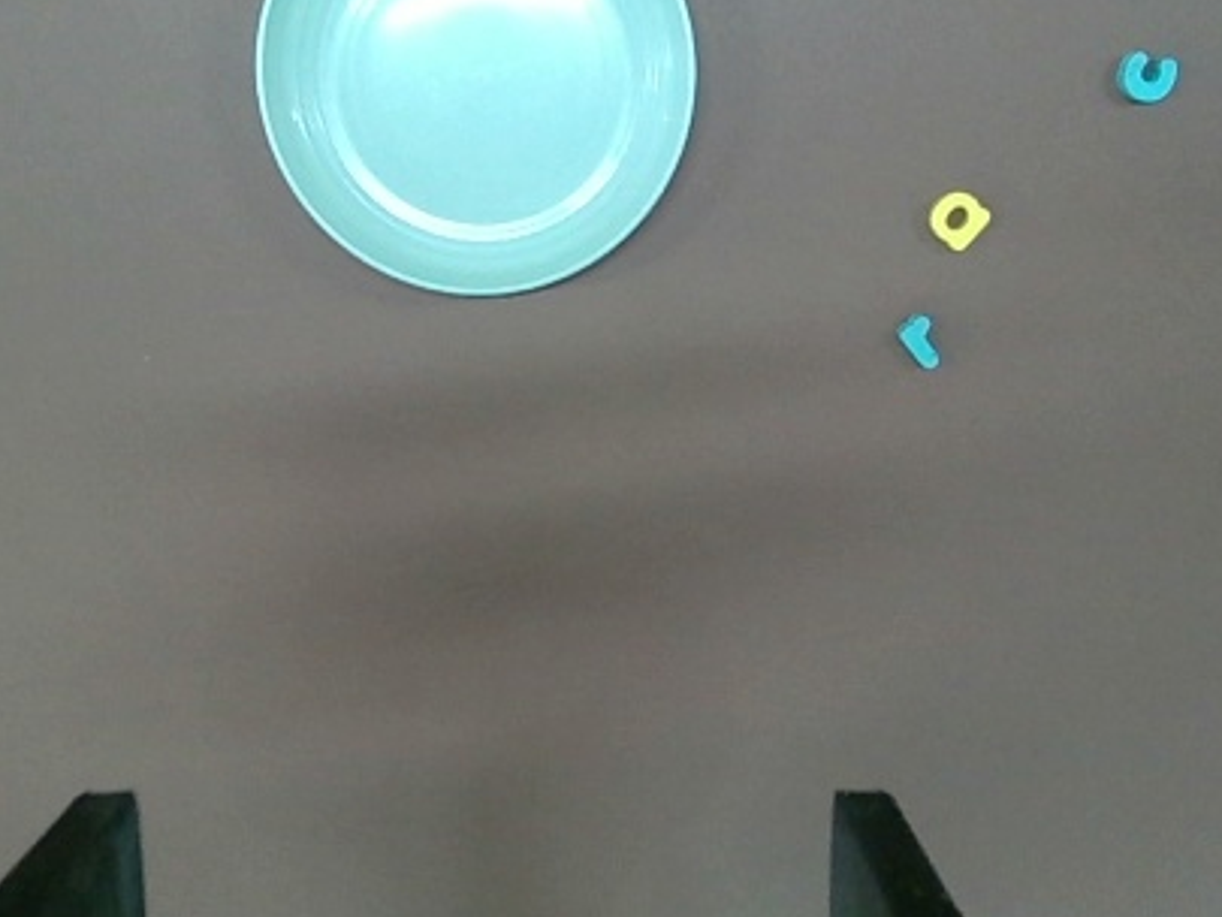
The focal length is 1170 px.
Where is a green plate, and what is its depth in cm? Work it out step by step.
Location: (478, 46)
Edge pixels: (257, 69), (692, 69)
Size in pixels = 692 - 257 = 435 px
Real size ≈ 19.5 cm
Depth = focal length × real size / size in pixels = 1170 × 19.5 / 435 = 52.4 cm
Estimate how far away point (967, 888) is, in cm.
64.3
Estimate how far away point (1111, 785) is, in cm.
63.1
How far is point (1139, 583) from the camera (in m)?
0.606
